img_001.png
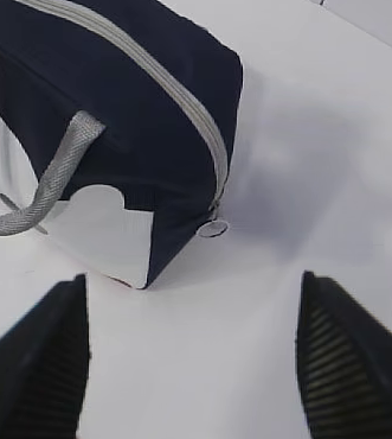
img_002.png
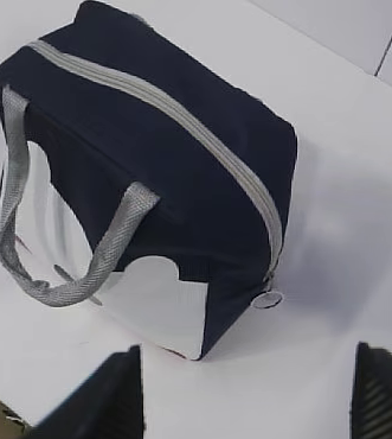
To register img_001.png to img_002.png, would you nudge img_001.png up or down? down
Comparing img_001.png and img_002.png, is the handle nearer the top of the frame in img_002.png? no
